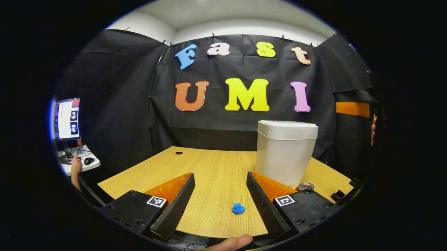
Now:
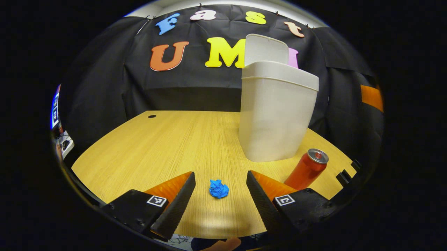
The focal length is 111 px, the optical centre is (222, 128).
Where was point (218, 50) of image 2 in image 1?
[235, 92]
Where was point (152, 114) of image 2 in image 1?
[179, 151]
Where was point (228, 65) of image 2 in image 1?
[245, 108]
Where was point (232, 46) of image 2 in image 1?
[247, 87]
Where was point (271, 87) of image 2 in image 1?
[278, 145]
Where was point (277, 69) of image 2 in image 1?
[283, 132]
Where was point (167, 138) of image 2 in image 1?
[197, 175]
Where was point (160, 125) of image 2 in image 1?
[188, 162]
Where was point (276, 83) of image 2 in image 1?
[281, 142]
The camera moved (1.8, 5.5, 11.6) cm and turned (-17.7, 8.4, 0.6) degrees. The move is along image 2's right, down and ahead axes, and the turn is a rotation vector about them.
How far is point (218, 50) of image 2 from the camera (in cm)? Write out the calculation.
Same point in image 1: (235, 92)
Lens distortion: too large to triangulate
Depth by eye ≈ 57.9 cm
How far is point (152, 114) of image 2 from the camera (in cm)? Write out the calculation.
Same point in image 1: (179, 151)
Lens distortion: too large to triangulate
Depth by eye ≈ 59.9 cm
